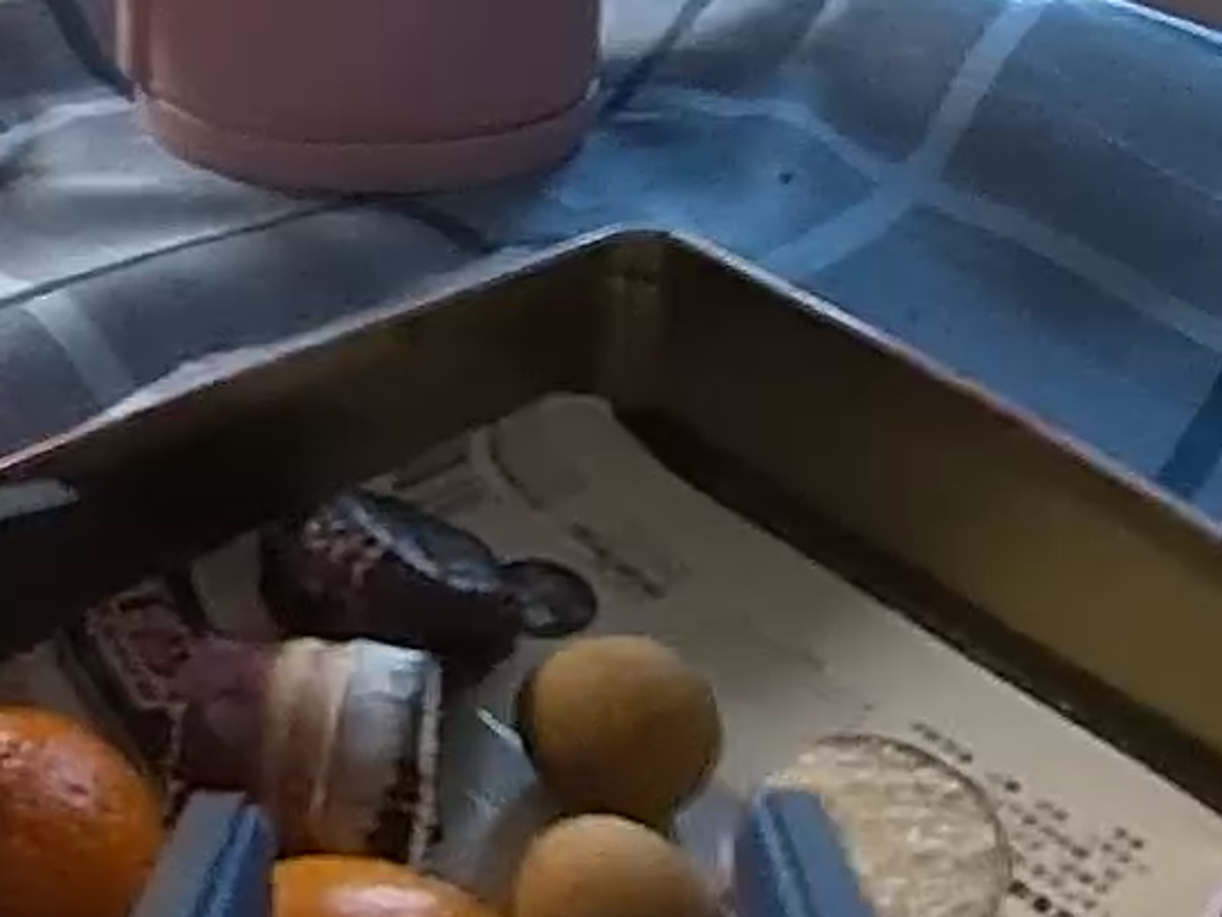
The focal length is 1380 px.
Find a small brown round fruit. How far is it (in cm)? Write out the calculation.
Pixel: (618, 722)
Edge pixels: (549, 655), (690, 796)
Apparent size = sqrt((690 - 549)**2 + (796 - 655)**2) = 199 px
Real size ~ 2.8 cm
Distance = focal length * real size / apparent size = 1380 * 2.8 / 199 = 19.4 cm
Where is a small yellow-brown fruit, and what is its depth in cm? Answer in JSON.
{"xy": [605, 893], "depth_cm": 15.1}
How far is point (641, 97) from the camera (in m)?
0.41
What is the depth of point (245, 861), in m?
0.11
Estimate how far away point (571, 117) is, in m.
0.38
